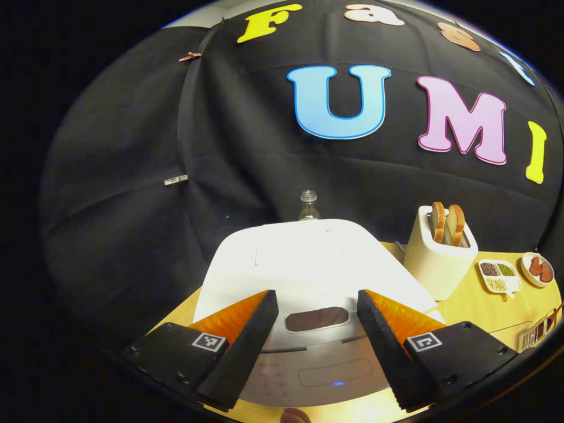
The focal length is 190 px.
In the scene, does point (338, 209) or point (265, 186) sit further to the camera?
point (265, 186)

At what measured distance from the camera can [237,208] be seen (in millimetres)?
764

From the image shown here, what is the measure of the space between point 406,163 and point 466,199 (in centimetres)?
26.4

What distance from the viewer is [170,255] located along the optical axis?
741 millimetres

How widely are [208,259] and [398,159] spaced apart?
37.93 inches

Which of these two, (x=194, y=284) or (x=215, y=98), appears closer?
(x=215, y=98)

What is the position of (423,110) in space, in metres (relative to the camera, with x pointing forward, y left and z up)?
(0.347, -0.386, 0.343)

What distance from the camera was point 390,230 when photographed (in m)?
0.55

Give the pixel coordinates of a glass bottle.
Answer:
[306, 205]

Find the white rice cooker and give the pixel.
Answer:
(313, 258)

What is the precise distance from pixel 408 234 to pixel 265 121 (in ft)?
2.15

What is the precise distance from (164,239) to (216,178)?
385mm

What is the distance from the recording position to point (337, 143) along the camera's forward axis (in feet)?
1.66

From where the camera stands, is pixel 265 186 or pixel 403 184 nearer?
pixel 403 184

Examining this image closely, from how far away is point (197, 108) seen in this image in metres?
0.63

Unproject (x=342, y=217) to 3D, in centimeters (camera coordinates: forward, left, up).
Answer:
(60.3, -20.0, -2.1)

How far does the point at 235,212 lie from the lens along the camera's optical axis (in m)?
0.78

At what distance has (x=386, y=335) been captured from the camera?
69 mm

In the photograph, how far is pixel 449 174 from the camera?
386 mm
